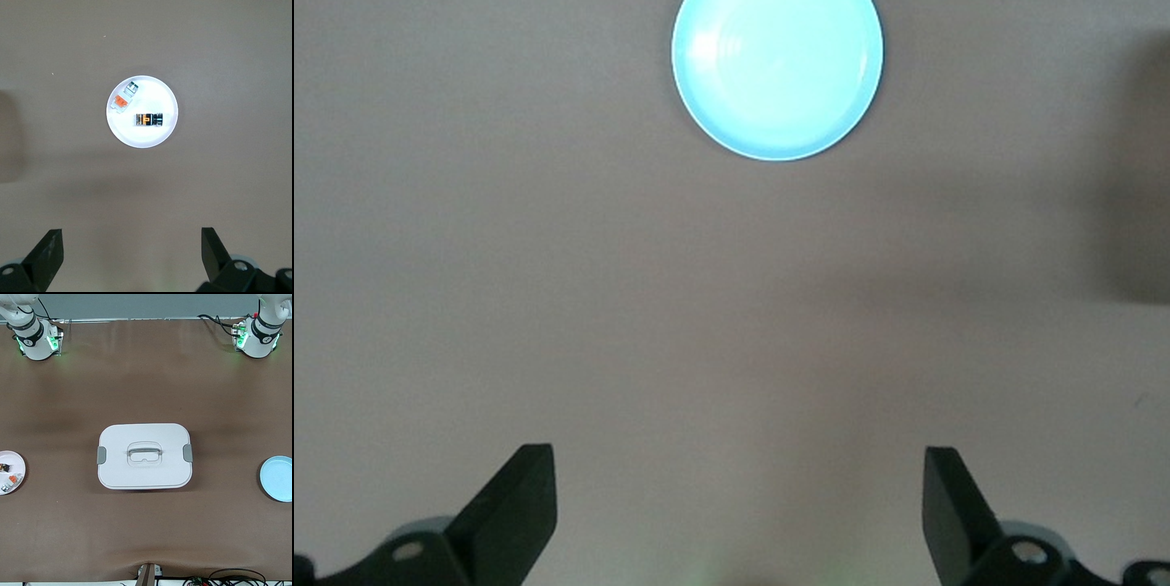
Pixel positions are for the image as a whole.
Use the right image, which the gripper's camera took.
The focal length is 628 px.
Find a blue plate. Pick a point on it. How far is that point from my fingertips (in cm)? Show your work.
Where the fingertips would meet: pixel (738, 482), depth ≈ 16.4 cm
Blue plate: pixel (777, 46), depth ≈ 55.9 cm
Forward = object depth − fingertip depth = 55.9 − 16.4 = 39.5 cm
Right of the fingertips ≈ 0.9 cm
Down from the fingertips ≈ -23.8 cm
Total distance = √(forward² + right² + down²) = √(39.5² + 0.9² + (-23.8)²) = 46.1 cm
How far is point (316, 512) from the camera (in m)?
0.683
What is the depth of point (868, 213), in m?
0.598
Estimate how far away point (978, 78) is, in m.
0.568
